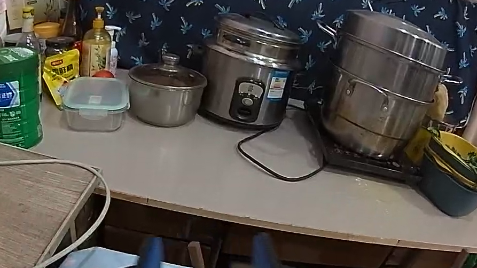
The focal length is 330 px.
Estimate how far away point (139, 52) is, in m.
1.065
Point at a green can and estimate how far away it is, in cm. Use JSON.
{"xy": [12, 98], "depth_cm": 51.3}
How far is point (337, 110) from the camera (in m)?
0.731
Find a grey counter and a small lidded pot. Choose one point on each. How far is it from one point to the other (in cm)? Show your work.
Grey counter: pixel (205, 173), depth ≈ 62.8 cm
Small lidded pot: pixel (164, 92), depth ≈ 71.8 cm
Difference across the image ≈ 19.7 cm
Depth difference = 71.8 - 62.8 = 9.0 cm
Straight-line distance = √(difference across the image² + depth difference²) = √(19.7² + 9.0²) = 21.7 cm
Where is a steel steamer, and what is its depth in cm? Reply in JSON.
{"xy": [381, 82], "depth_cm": 62.5}
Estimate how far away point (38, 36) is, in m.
0.779
